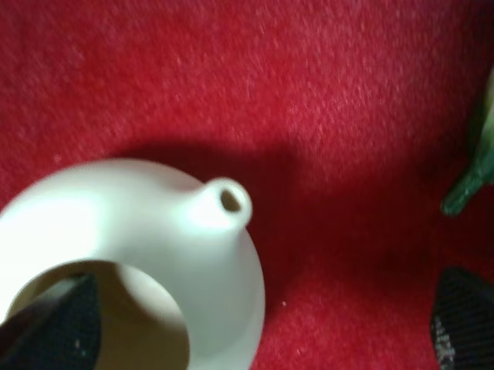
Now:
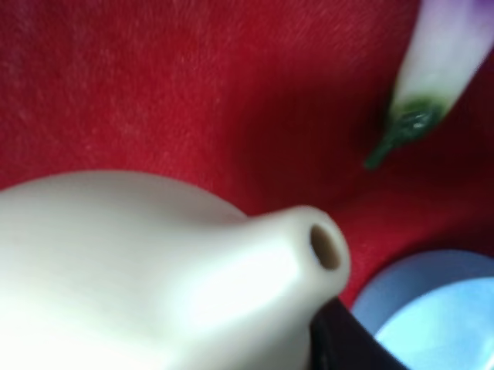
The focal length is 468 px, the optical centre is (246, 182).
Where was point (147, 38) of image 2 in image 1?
[131, 31]
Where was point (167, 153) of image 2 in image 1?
hidden
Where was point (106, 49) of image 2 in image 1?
[75, 46]
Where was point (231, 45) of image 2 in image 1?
[249, 38]
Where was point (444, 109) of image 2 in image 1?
out of view
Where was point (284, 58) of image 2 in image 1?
[324, 56]
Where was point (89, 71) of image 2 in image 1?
[51, 77]
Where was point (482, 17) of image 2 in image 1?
out of view
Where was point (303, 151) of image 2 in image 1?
[350, 187]
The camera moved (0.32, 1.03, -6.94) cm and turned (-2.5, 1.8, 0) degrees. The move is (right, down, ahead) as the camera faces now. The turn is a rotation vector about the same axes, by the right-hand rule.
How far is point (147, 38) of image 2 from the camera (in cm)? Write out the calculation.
Same point in image 1: (131, 31)
Lens distortion: small
Corrected for the turn = (131, 31) rotated by (2.5, -1.8, 0) degrees = (113, 7)
Shift in x = 113 - 147 = -34 px
Pixels from centre = 113 - 246 = -133 px
Depth = (focal length · move right - pixels from centre · move ahead) / shift = (468 · 0.32 - (-133) · (-6.94)) / (-34) = (149.76 - 923.02) / (-34) = -773.26 / (-34) = 22.7 cm
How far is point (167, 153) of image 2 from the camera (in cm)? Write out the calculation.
Same point in image 1: hidden, so can't triangulate
Depth ≈ 24.4 cm
